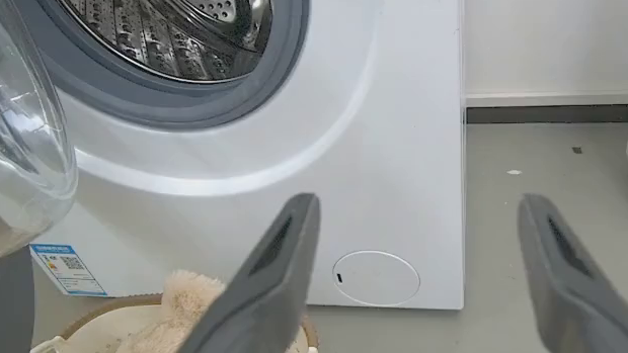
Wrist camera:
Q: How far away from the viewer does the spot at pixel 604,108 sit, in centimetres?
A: 93.0 cm
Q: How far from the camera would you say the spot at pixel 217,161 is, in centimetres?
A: 60.1 cm
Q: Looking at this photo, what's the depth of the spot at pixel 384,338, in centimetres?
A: 67.6 cm
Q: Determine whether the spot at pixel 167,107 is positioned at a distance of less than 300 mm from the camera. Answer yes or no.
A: no
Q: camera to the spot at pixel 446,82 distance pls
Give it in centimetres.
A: 44.5 cm
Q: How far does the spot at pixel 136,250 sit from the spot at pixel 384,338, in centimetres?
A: 35.3 cm
